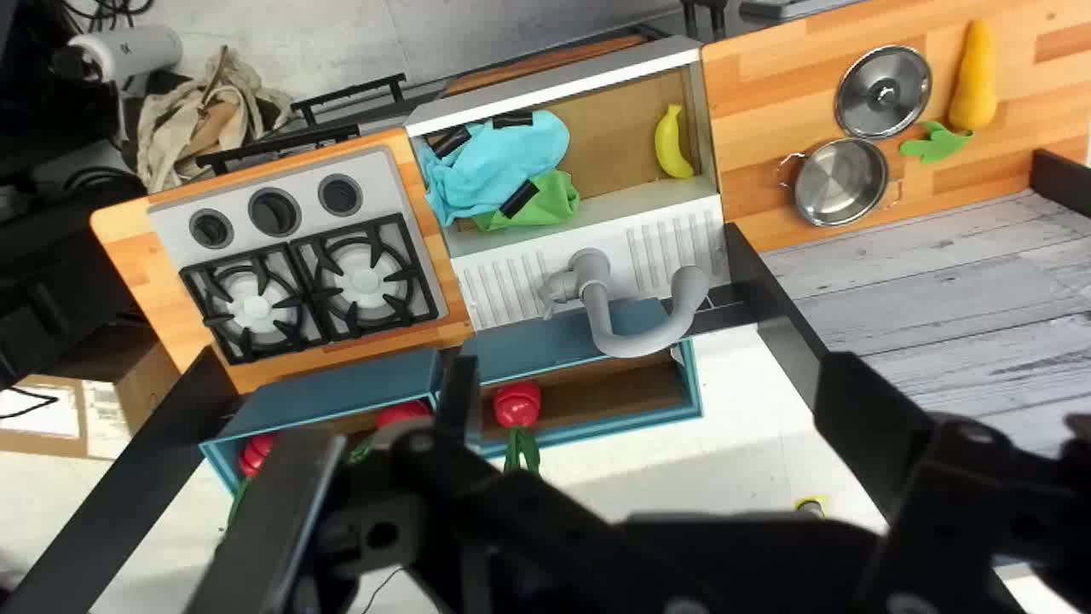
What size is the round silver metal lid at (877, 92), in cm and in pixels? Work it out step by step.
Physical span ≈ 9.5 cm
Edge pixels: (837, 92), (930, 92)
Span in the image = 930 − 837 = 93 px
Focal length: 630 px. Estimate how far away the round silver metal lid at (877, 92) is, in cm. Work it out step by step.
Depth = focal length × physical span / span in the image = 630 × 9.5 / 93 = 64.4 cm
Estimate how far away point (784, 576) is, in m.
0.08
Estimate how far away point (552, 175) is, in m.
0.77
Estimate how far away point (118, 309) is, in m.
1.36
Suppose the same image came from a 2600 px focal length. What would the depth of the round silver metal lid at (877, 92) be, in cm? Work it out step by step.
Depth = focal length × physical span / span in the image = 2600 × 9.5 / 93 = 265.6 cm
